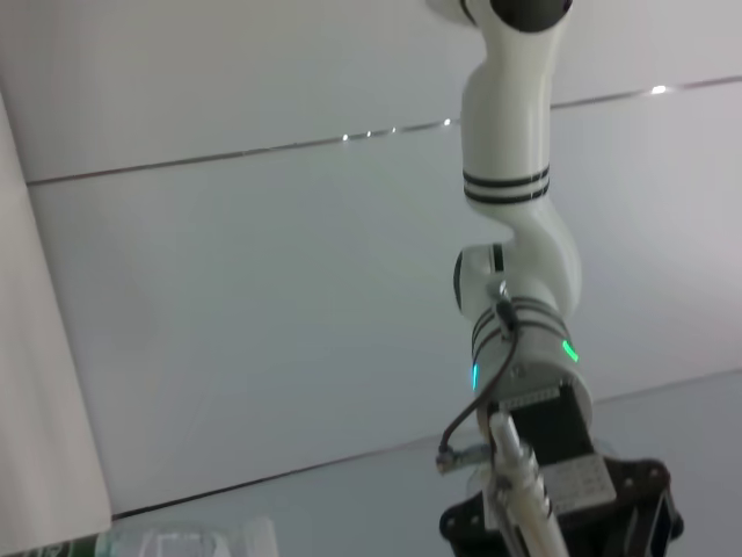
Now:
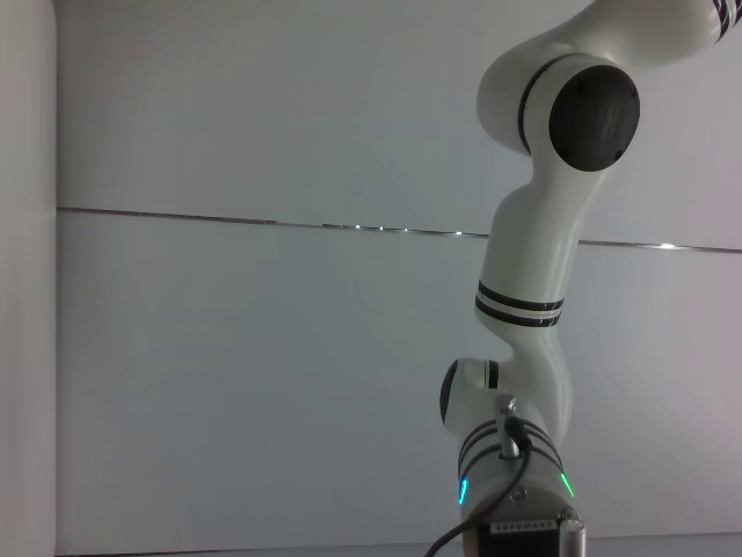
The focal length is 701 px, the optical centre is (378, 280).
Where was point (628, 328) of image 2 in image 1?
[633, 183]
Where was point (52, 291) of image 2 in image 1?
[53, 266]
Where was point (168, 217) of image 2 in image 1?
[146, 168]
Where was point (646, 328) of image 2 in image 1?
[651, 179]
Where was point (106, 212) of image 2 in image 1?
[83, 177]
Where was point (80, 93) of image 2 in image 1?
[25, 60]
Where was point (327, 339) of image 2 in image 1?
[333, 257]
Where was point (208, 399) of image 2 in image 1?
[230, 338]
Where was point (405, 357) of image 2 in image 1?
[413, 259]
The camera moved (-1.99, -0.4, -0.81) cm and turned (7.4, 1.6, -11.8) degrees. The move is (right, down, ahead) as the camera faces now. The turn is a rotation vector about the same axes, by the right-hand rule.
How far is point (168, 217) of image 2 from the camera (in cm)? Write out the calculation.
Same point in image 1: (146, 168)
Lens distortion: small
Corrected for the turn = (146, 168) rotated by (-7.4, -1.6, 11.8) degrees = (147, 212)
Parallax in x = 147 - 168 = -21 px
Pixels from centre = 147 - 378 = -231 px
Depth = (focal length × move right - pixels from centre × move ahead) / parallax = (701 × (-1.99) - (-231) × (-0.81)) / (-21) = (-1394.99 - 187.11) / (-21) = -1582.1 / (-21) = 75.3 cm
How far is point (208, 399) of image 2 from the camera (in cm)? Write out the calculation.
Same point in image 1: (230, 338)
Lens distortion: small
Corrected for the turn = (230, 338) rotated by (-7.4, -1.6, 11.8) degrees = (189, 396)
Parallax in x = 189 - 208 = -19 px
Pixels from centre = 189 - 378 = -189 px
Depth = (focal length × move right - pixels from centre × move ahead) / parallax = (701 × (-1.99) - (-189) × (-0.81)) / (-19) = (-1394.99 - 153.09) / (-19) = -1548.08 / (-19) = 81.5 cm
